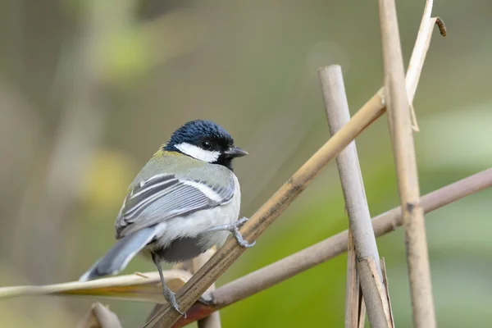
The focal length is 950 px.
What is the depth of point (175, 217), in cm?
39.8
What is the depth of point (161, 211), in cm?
38.9
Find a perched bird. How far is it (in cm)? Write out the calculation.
Location: (179, 203)
Edges: (85, 280), (230, 134)
Span in the image = √((230 - 85)² + (280 - 134)²) = 206 px
Real span ≈ 8.8 cm
Distance from the camera = focal length × real span / span in the image = 950 × 8.8 / 206 = 40.6 cm
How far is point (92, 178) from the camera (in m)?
0.542
